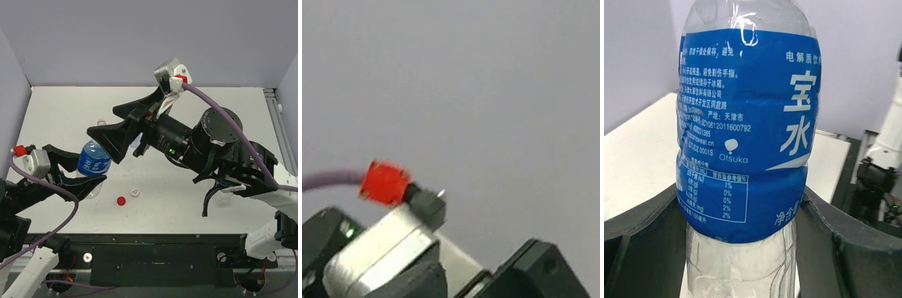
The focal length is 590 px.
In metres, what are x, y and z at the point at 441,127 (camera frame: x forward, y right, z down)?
(0.644, -0.007, -0.022)

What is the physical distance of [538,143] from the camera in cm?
67.5

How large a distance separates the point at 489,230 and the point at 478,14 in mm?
250

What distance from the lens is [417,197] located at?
273 millimetres

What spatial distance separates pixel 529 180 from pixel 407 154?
14.4 centimetres

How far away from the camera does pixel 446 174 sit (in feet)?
2.187

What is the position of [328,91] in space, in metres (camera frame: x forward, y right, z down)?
(0.607, -0.109, -0.052)

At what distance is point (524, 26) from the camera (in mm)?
618

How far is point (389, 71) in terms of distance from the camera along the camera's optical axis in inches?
24.07

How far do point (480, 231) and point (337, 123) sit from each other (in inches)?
8.04

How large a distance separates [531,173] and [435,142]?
11.8 cm

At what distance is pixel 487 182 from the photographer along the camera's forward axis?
0.682 metres

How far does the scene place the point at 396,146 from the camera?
2.105 ft

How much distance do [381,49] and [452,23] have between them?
71 mm

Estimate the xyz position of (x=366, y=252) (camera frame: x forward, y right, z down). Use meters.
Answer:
(0.250, -0.032, 0.042)

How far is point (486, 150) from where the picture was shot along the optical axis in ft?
2.179

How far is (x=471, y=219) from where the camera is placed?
69.5 centimetres
